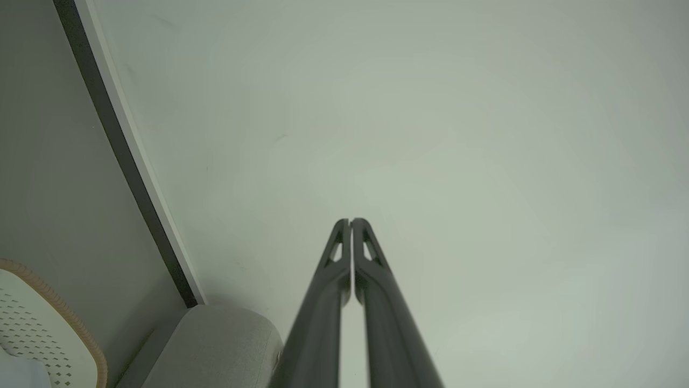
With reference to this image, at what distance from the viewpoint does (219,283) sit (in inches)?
30.68

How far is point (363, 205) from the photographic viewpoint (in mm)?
630

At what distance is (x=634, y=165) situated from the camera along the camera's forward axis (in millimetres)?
549

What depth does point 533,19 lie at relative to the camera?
16.96 inches

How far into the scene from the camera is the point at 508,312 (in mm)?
824

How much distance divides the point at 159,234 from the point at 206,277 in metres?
0.183

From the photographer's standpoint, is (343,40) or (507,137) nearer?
(343,40)

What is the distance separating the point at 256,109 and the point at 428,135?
0.351m

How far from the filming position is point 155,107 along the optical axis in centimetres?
51.3

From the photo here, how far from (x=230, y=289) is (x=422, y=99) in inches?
28.97

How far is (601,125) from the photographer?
51.4 cm

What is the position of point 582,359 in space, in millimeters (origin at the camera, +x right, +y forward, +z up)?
(897, 937, -583)

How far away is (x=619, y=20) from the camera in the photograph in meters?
0.421

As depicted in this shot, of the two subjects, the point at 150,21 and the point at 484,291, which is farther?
the point at 484,291

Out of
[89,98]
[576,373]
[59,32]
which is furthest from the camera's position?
[576,373]

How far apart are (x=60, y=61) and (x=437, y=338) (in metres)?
1.197

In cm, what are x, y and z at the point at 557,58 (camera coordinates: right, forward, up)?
(38.9, 46.1, 26.9)
